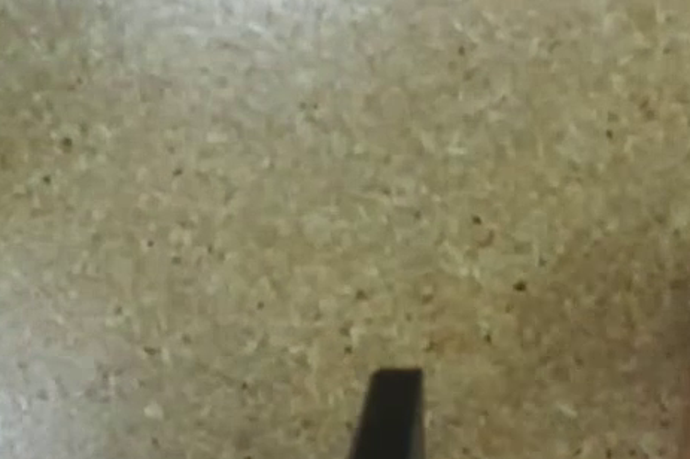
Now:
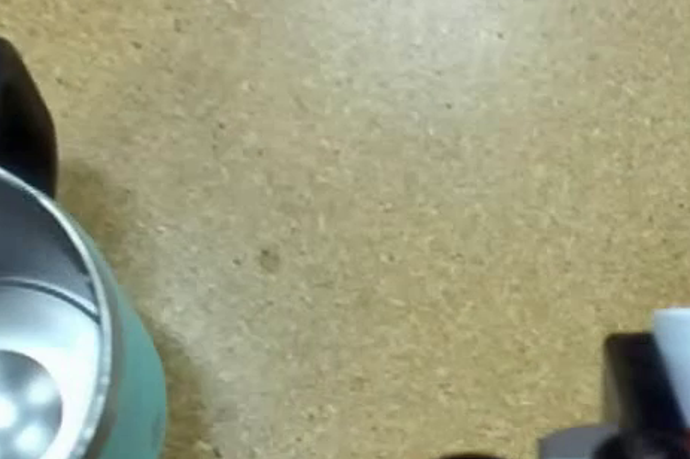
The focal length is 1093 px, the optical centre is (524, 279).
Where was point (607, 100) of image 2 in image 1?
out of view
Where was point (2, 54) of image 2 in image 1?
out of view
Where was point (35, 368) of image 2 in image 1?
out of view
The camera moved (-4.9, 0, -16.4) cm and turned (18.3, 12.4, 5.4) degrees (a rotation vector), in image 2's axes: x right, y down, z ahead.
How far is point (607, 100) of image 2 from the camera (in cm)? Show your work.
In image 1: out of view, so can't triangulate
Depth ≈ 36.4 cm
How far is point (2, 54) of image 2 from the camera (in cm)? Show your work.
In image 1: out of view, so can't triangulate
Depth ≈ 24.3 cm
